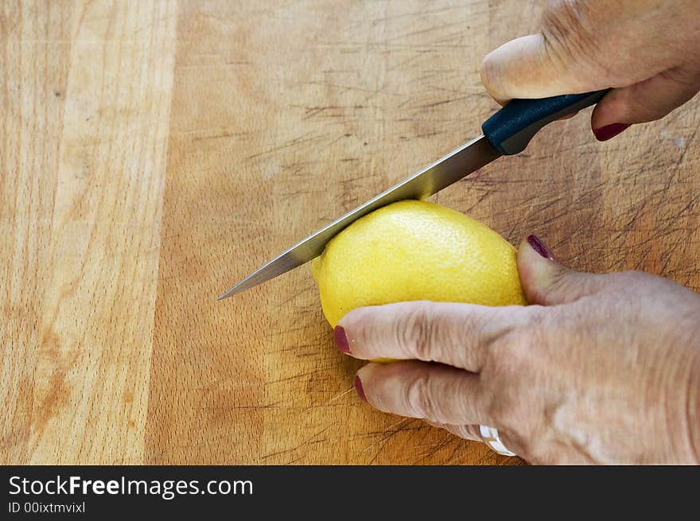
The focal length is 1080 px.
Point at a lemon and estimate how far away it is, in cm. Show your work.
Location: (416, 261)
Edge pixels: (311, 266), (515, 258)
Apparent span = sqrt((515 - 311)^2 + (266 - 258)^2) = 204 px
Real span: about 7.9 cm
Distance = focal length * real span / apparent span = 1080 * 7.9 / 204 = 41.8 cm
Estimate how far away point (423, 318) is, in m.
0.40
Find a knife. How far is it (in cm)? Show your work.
Location: (435, 175)
Edge pixels: (219, 299), (607, 89)
Apparent span = sqrt((607 - 219)^2 + (299 - 89)^2) = 441 px
Real span: about 18.1 cm
Distance = focal length * real span / apparent span = 1080 * 18.1 / 441 = 44.3 cm
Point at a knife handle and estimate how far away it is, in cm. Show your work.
Location: (532, 119)
Edge pixels: (486, 137), (607, 89)
Apparent span = sqrt((607 - 486)^2 + (137 - 89)^2) = 130 px
Real span: about 5.2 cm
Distance = focal length * real span / apparent span = 1080 * 5.2 / 130 = 43.2 cm
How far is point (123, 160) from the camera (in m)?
0.49
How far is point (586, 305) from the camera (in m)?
0.39
